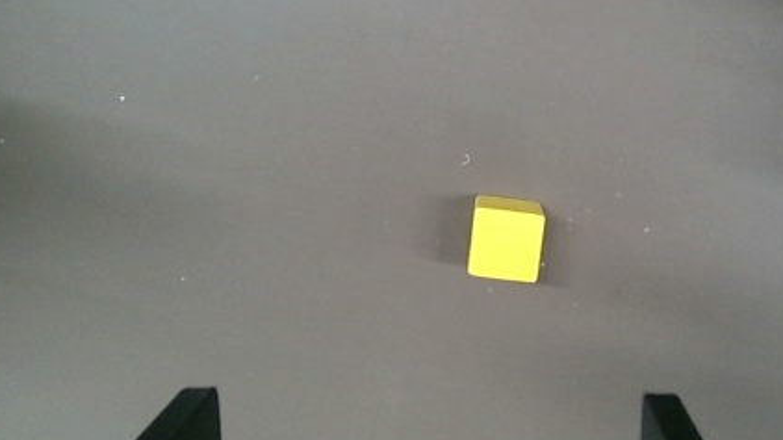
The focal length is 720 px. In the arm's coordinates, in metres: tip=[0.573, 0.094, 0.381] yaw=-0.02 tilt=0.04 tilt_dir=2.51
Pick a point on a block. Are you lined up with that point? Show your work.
Block: at (507, 225)
Where the gripper would land: (482, 180)
Offset right in the image ≈ 0.018 m
Offset up in the image ≈ -0.026 m
Image right, in the arm's axes = (cos(yaw), sin(yaw)) = (cos(-0.02), sin(-0.02)) = (1.000, -0.020)
Image up, in the arm's axes = (-sin(yaw), cos(yaw)) = (0.020, 1.000)
Move = offset right × image right + offset up × image up = 0.018 × (1.000, -0.020) + (-0.026) × (0.020, 1.000) = (0.017, -0.026) m
New position = tip + move = (0.573, 0.094) + (0.017, -0.026) = (0.590, 0.068) m
Length of the move = √(0.017² + (-0.026)²) = 0.031 m
Lined up (within 0.02 m)? 0.031 ≥ 0.02, so no
